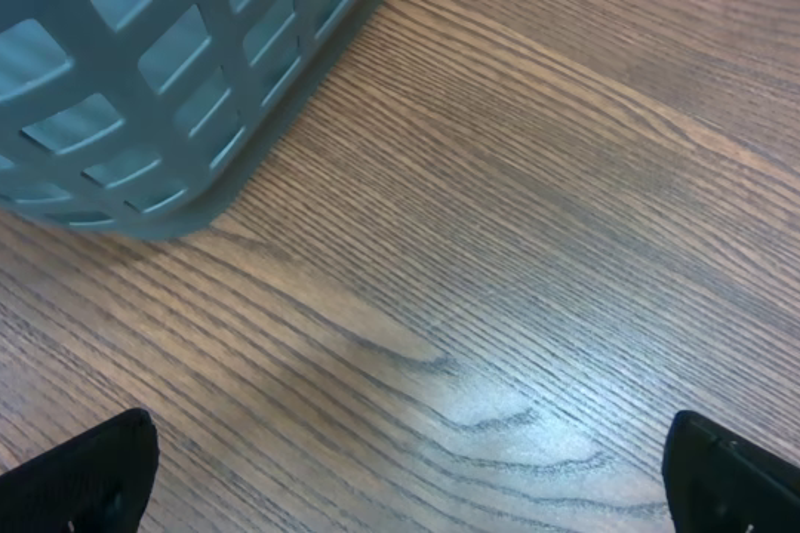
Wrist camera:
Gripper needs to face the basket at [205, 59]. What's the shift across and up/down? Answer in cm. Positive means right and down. (-5.2, -6.6)
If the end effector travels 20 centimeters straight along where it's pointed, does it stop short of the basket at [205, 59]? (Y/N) N.
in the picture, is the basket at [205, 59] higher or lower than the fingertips Higher.
